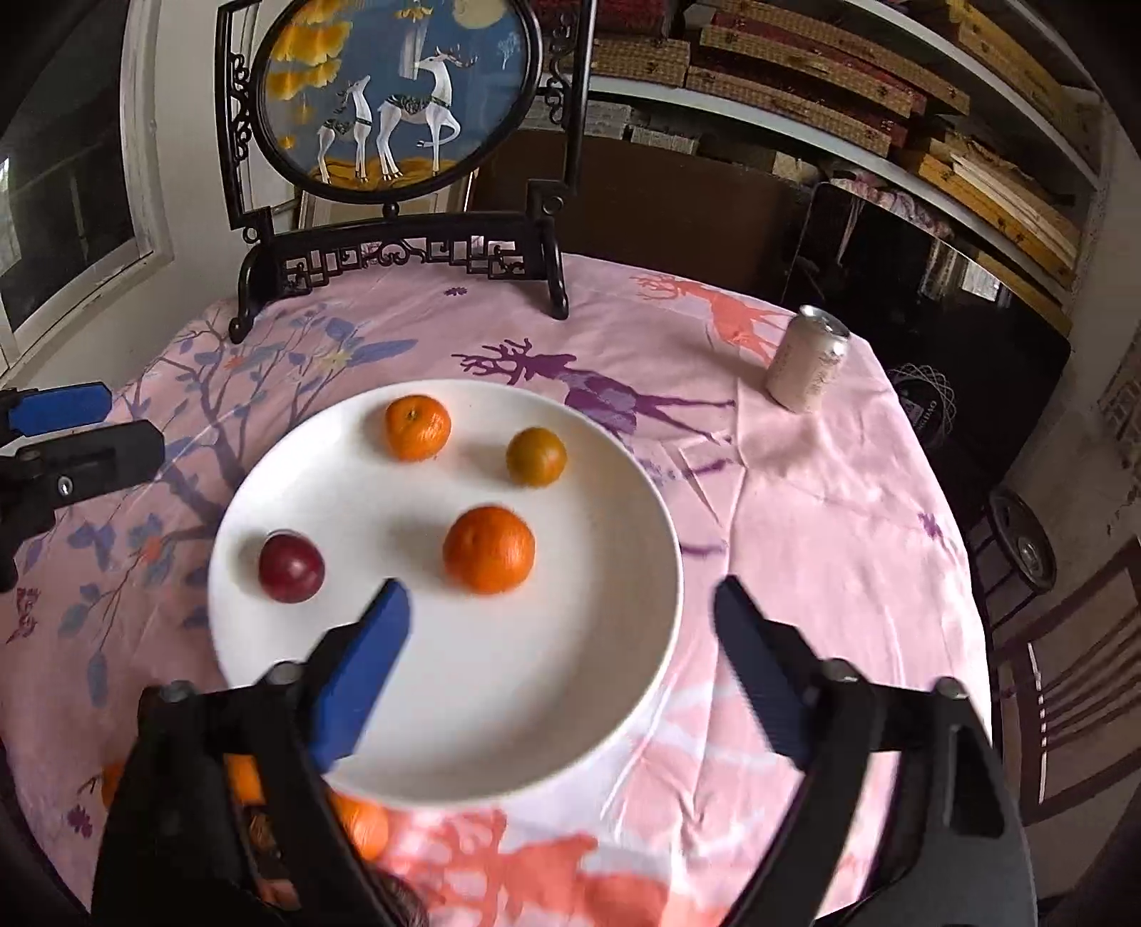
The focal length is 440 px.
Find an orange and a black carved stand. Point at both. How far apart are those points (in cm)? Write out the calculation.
Orange: pixel (489, 548), depth ≈ 19.8 cm
Black carved stand: pixel (505, 246), depth ≈ 45.7 cm
Gap in the image plane ≈ 29.2 cm
Depth gap = 45.7 - 19.8 = 25.9 cm
Distance = sqrt(gap in the image plane^2 + depth gap^2) = sqrt(29.2^2 + 25.9^2) = 39.0 cm
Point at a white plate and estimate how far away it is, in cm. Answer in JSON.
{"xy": [500, 690], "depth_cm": 18.7}
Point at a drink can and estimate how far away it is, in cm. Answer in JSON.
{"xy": [814, 346], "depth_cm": 32.6}
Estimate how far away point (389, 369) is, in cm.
34.4
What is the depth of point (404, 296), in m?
0.45
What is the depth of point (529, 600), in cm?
22.2
